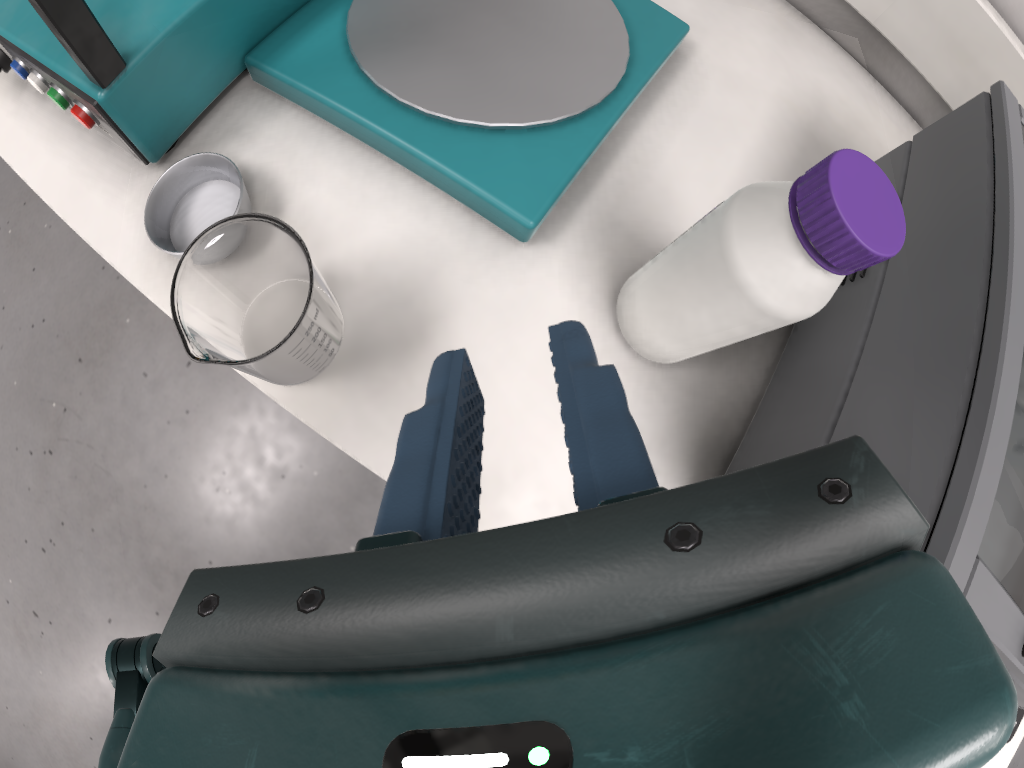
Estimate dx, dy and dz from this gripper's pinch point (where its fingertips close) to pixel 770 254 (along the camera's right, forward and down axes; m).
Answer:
(0.101, 0.027, -0.045)

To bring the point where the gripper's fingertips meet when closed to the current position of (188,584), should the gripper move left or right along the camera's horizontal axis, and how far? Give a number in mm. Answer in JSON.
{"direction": "left", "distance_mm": 56}

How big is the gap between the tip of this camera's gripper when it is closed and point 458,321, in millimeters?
165

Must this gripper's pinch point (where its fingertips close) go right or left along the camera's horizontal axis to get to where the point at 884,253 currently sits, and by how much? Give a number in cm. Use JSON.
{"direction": "right", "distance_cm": 13.1}

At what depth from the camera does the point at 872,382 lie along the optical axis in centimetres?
22.2

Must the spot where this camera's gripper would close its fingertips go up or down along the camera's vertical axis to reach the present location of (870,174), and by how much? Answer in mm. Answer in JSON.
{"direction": "up", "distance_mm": 73}

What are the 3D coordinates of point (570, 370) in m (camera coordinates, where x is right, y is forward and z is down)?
(0.014, 0.120, -0.003)

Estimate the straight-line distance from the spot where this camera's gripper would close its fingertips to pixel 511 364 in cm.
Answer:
16.1

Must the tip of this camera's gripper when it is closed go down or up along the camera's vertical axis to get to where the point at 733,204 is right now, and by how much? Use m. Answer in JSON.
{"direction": "up", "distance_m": 0.071}

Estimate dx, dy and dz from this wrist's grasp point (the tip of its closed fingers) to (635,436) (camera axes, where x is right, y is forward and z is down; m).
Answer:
(0.022, -0.058, 0.016)

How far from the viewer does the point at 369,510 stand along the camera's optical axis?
3.590ft

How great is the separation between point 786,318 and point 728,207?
5.4 cm

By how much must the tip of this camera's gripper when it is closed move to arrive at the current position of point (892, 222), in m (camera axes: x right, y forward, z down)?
(0.141, -0.006, -0.054)

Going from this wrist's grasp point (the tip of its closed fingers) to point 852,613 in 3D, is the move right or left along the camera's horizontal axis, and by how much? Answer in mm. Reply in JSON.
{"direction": "right", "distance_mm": 34}

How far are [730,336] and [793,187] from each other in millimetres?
89

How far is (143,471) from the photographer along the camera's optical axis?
1007mm

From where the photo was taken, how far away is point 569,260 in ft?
1.075

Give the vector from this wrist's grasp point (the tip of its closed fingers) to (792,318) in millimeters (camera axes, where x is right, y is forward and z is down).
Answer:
(120, 45, -23)

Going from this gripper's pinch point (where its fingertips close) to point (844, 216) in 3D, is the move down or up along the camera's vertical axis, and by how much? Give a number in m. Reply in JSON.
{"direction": "up", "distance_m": 0.051}

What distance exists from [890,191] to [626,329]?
0.608 feet
